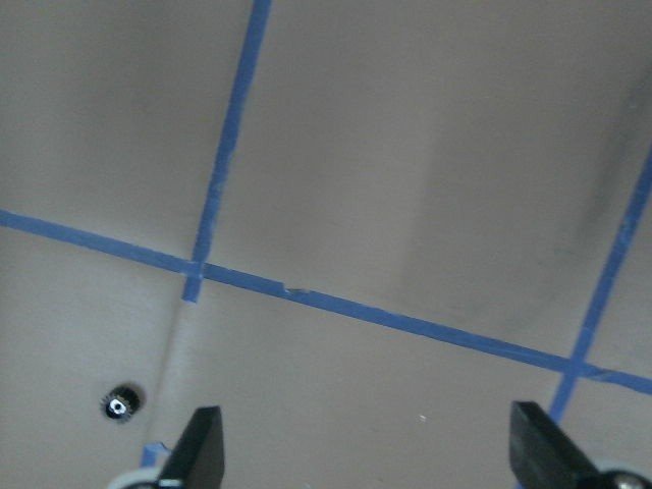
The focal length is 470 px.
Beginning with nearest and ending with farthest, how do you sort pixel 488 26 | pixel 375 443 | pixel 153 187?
pixel 488 26 < pixel 153 187 < pixel 375 443

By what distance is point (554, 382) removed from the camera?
0.992 feet

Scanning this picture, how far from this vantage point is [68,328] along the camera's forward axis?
0.303 meters

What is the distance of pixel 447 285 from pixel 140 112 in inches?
8.33

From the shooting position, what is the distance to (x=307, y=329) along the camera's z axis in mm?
300

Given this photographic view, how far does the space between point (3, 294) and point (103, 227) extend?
81 millimetres

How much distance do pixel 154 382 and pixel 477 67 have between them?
0.277 metres

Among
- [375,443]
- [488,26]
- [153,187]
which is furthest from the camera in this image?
[375,443]

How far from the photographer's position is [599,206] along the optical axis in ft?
0.925

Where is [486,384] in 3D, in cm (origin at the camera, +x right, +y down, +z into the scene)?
(10.1, 9.0, 30.4)

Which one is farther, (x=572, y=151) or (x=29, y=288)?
(x=29, y=288)

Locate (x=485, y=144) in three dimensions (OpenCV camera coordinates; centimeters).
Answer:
(9.2, -5.9, 27.7)

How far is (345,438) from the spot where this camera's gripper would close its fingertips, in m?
0.168

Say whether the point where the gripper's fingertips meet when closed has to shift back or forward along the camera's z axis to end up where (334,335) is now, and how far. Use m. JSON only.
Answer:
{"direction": "forward", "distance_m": 0.140}

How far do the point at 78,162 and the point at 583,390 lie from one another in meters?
0.345

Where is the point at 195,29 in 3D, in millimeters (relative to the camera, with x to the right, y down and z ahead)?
(-76, -123, 269)

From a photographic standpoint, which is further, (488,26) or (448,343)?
(448,343)

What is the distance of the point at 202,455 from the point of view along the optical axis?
122mm

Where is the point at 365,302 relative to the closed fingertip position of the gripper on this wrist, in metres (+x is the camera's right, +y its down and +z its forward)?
(0.011, -0.022, 0.135)

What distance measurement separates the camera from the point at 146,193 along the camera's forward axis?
0.940ft

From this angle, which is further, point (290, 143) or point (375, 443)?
point (375, 443)

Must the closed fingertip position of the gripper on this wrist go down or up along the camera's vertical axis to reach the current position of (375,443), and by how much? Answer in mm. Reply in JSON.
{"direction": "down", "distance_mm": 74}

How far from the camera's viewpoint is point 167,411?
311 millimetres

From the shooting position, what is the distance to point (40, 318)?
0.991ft

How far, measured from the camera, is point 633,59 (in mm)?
267

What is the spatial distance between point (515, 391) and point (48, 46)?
353 mm

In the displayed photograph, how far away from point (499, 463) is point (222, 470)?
0.234 m
